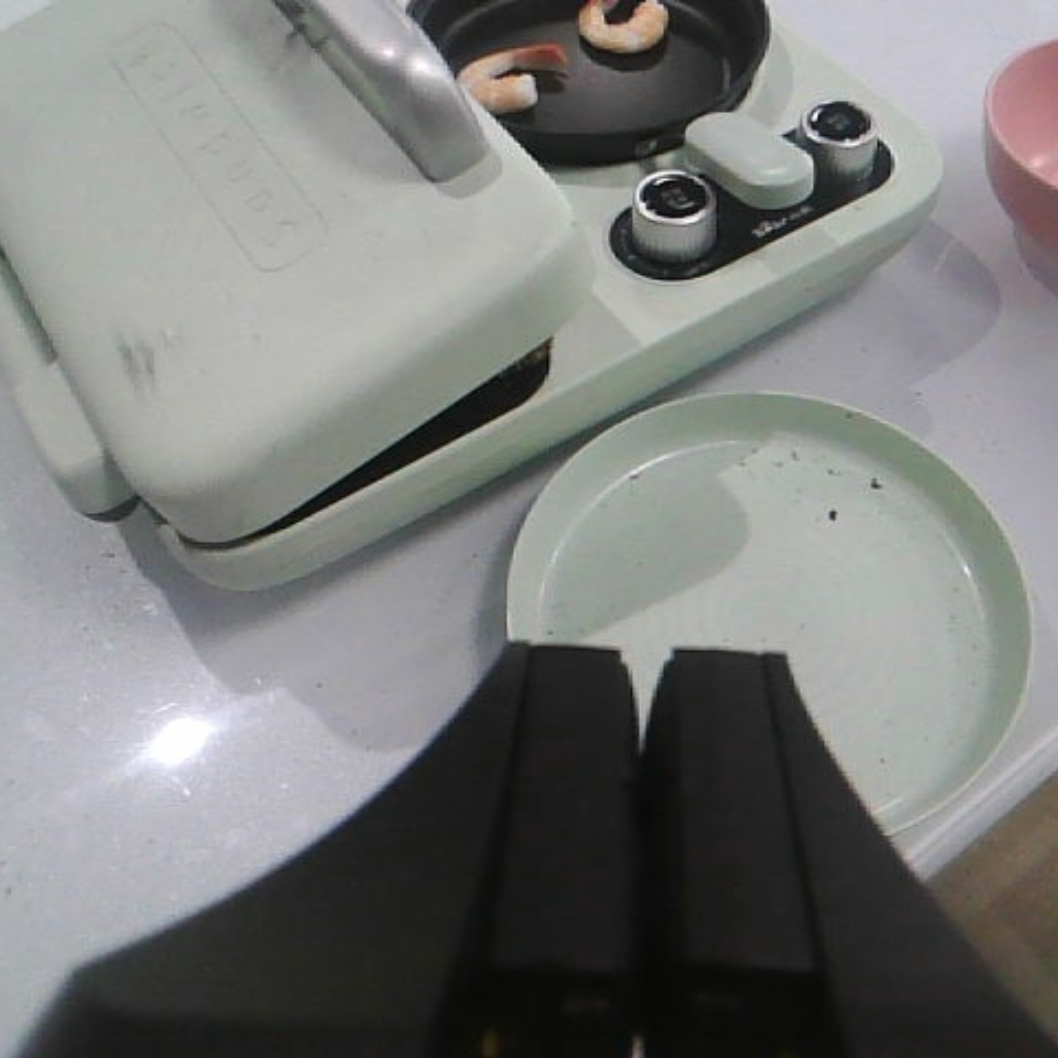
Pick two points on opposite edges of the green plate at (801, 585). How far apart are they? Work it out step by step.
Real size: about 18.4 cm
Opposite edges: (556, 472), (1025, 692)
Size in pixels = sqrt((1025 - 556)^2 + (692 - 472)^2) = 518 px
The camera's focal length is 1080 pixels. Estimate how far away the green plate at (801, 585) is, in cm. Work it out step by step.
Depth = focal length * real size / size in pixels = 1080 * 18.4 / 518 = 38.4 cm
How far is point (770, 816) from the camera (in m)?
0.085
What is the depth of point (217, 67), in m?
0.396
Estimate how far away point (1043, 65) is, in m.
0.506
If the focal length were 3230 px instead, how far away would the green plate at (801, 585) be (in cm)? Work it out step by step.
Depth = focal length * real size / size in pixels = 3230 * 18.4 / 518 = 114.7 cm
